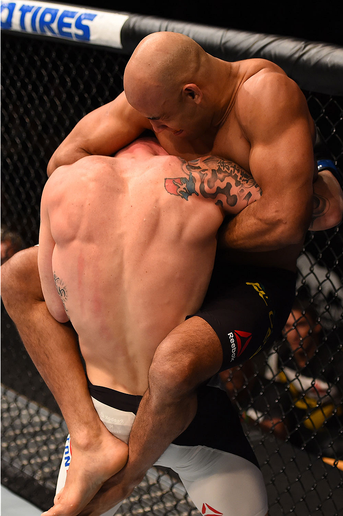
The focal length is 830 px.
- real distance the black fight shorts at (247, 308) to the spectator in background at (296, 387): 1.47m.
- the spectator in background at (296, 387) span across: 0.44m.
- the black fight shorts at (247, 308) z-depth: 1.80m.
